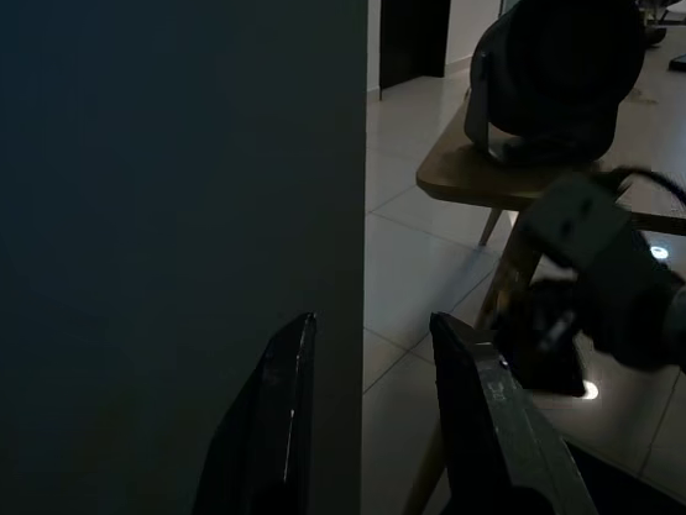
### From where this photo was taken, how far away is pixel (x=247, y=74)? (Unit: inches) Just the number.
11.2

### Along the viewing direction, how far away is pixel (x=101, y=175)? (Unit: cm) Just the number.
23.4

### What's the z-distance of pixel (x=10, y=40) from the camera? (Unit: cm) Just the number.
18.9

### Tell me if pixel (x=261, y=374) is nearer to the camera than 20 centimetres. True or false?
True

